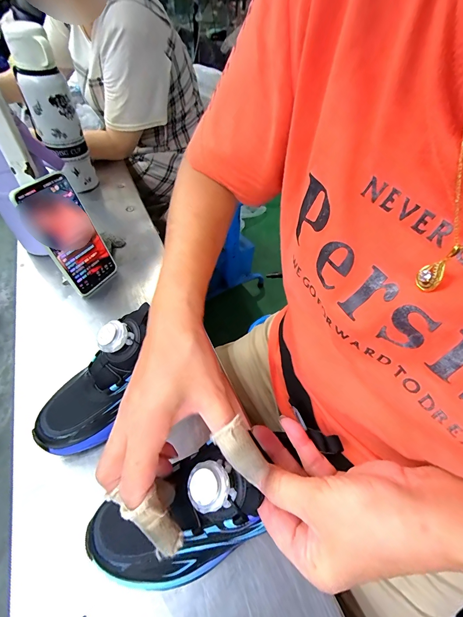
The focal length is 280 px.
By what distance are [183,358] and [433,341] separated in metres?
0.14

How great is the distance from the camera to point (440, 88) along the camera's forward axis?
10.9cm

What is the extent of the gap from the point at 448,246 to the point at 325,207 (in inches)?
2.55

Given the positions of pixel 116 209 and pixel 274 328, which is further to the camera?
pixel 116 209

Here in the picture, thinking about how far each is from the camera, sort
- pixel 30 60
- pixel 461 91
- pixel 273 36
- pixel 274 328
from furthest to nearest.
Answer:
1. pixel 30 60
2. pixel 274 328
3. pixel 273 36
4. pixel 461 91

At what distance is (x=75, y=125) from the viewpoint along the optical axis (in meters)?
0.54

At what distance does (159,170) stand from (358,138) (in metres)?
0.82

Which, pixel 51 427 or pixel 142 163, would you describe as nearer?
pixel 51 427

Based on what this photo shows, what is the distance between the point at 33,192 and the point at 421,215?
0.40 meters

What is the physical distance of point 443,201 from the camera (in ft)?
0.42

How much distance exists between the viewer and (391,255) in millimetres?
150

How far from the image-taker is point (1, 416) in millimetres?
340

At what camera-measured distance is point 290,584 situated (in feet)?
0.81

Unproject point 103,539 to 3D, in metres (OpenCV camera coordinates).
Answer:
(-0.100, 0.179, 0.228)

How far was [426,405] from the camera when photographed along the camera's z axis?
0.15 metres

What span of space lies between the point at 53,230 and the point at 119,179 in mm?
343

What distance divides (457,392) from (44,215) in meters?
0.45

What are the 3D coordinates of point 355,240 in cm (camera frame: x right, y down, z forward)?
(7.0, -3.9, 16.0)

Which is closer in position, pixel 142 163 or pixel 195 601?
pixel 195 601

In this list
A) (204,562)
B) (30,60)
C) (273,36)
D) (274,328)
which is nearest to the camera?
(273,36)

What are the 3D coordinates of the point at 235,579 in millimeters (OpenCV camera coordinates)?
(4, 228, 248)

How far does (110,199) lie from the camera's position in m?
0.63

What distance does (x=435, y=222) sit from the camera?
5.26 inches
